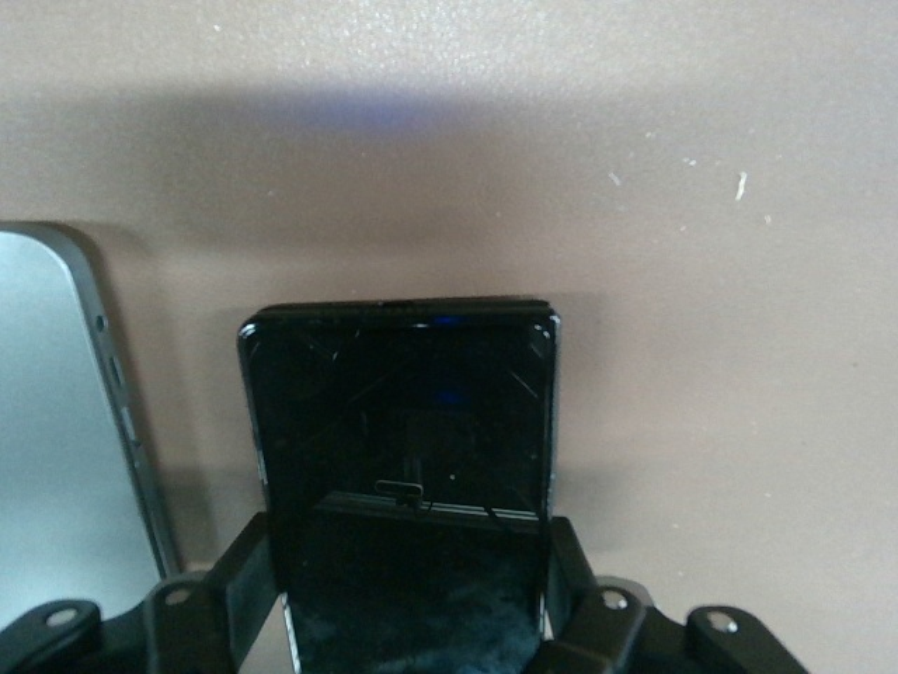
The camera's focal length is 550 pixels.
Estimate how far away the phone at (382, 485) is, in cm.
13.5
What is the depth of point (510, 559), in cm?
13.7
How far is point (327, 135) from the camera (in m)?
0.112
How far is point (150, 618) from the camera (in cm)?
10.5
